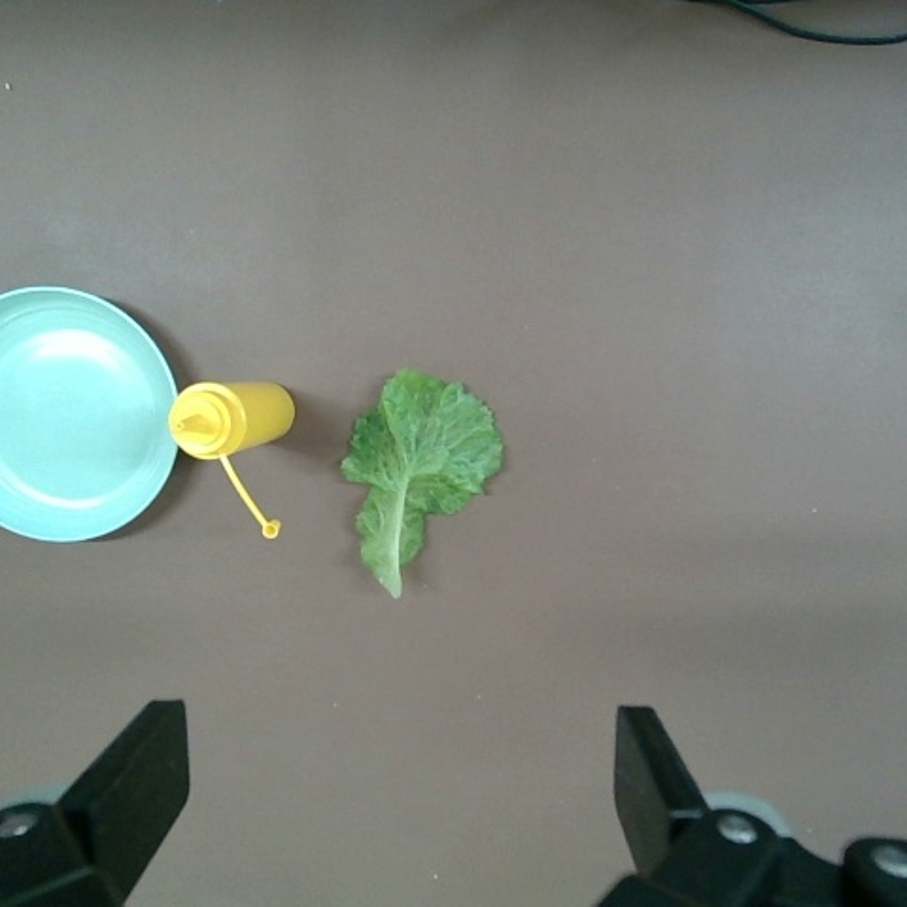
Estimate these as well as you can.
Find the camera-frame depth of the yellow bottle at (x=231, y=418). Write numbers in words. Four hundred forty-two millimetres
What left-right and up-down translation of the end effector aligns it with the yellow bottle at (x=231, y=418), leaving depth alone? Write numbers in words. Left by one hundred twenty-three millimetres / up by fifty millimetres
